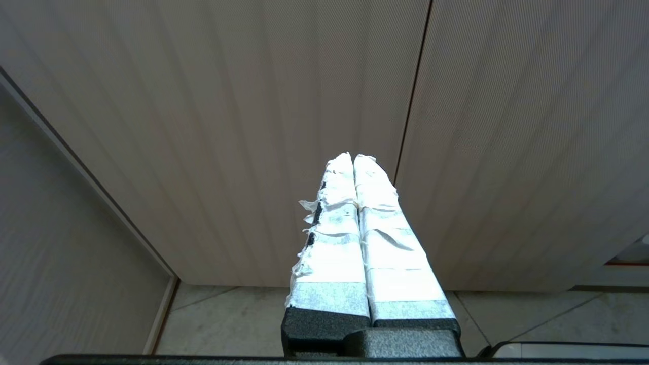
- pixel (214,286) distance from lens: 78.2 centimeters.
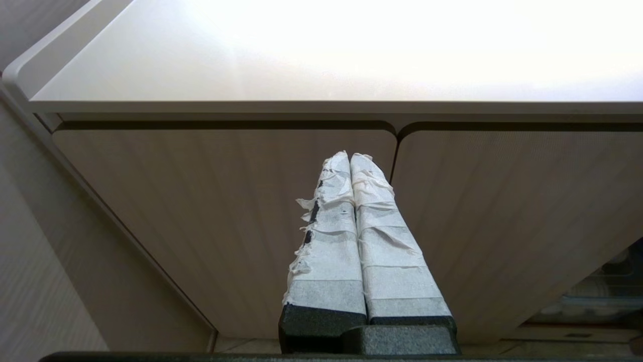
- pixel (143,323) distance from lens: 67.5 centimeters.
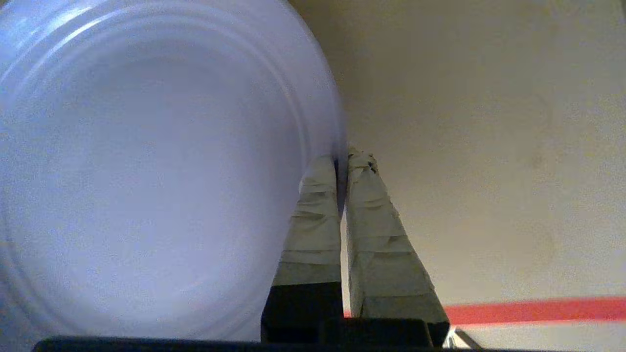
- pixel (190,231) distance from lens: 16.7 centimeters.
